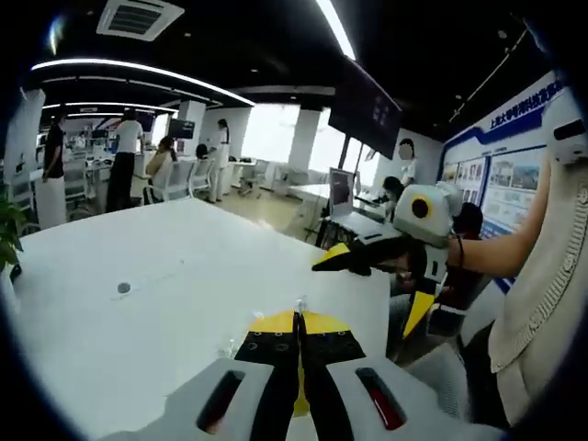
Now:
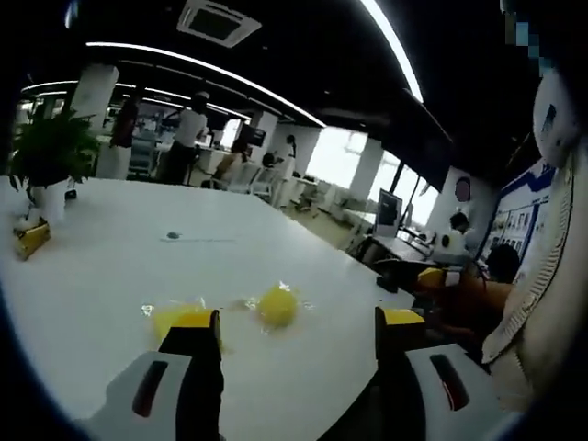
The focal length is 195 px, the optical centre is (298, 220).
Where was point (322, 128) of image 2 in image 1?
[252, 106]
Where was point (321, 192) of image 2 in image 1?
[260, 172]
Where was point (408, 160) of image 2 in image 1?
[353, 132]
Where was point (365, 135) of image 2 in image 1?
[297, 107]
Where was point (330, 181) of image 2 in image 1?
[267, 159]
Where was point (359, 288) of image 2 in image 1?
[333, 282]
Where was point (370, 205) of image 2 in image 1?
[313, 175]
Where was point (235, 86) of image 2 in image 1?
[159, 81]
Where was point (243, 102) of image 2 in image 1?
[169, 95]
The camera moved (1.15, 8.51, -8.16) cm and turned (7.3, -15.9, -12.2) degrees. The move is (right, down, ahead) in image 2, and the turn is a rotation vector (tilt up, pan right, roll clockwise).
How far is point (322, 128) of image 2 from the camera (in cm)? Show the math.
Match in image 1: (252, 106)
Lens distortion: too large to triangulate
Estimated depth ≈ 571.2 cm
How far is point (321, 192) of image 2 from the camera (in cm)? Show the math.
Match in image 1: (260, 172)
Lens distortion: small
Corrected for the turn = (260, 172) rotated by (-7.3, 15.9, 12.2) degrees = (323, 197)
Parallax in y = 197 - 192 = 5 px, too small to triangulate
Estimated depth ≈ 509.3 cm
